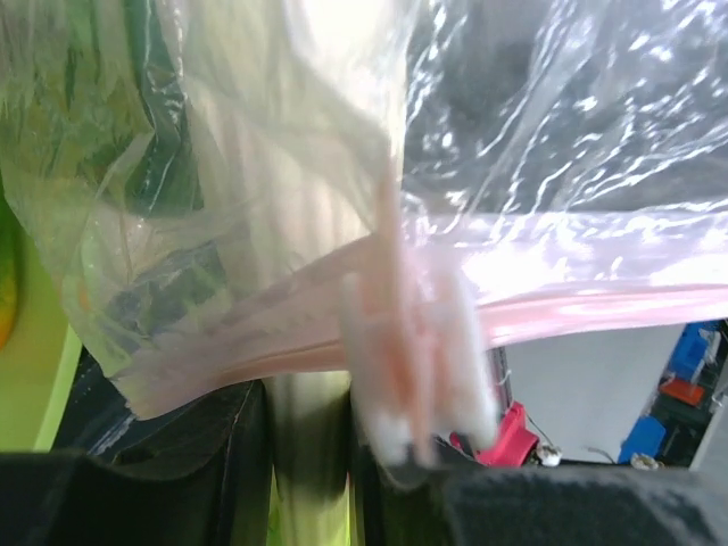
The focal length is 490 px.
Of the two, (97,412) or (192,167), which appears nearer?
(192,167)

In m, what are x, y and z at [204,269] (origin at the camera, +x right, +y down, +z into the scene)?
(-0.030, -0.001, 0.091)

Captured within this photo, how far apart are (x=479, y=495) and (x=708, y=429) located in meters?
2.982

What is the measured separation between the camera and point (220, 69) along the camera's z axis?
7.9 centimetres

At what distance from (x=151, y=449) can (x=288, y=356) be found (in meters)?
0.031

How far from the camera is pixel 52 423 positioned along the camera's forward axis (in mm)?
225

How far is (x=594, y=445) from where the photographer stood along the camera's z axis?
2203 mm

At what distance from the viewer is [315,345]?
9.2cm

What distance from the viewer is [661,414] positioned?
2.461 m

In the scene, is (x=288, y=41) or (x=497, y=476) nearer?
(x=497, y=476)

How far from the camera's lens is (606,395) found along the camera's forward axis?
2.284 m

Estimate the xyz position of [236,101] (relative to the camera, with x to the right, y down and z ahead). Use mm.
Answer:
(-22, -29, 81)

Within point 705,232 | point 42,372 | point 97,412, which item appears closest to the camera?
point 705,232

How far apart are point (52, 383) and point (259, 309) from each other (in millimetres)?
185

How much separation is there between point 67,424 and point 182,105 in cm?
31.2

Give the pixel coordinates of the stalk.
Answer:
(308, 451)

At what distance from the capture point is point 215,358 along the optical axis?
0.310ft

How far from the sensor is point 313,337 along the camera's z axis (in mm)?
92
